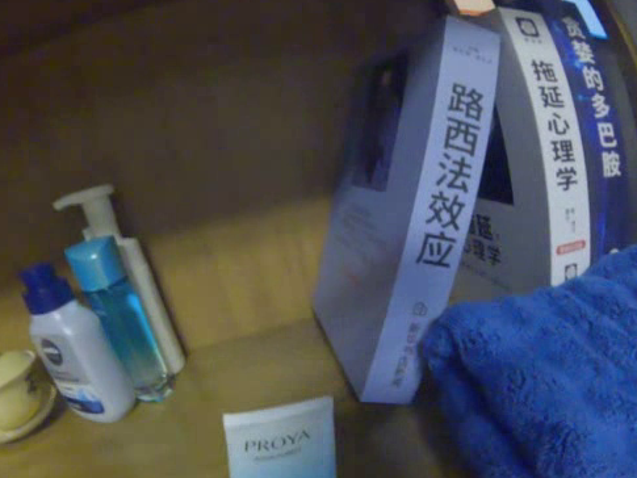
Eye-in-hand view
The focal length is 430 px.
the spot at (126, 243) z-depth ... 11.9 inches.
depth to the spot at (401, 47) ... 10.1 inches.
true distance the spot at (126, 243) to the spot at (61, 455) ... 7.3 inches.
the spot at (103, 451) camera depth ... 8.8 inches.
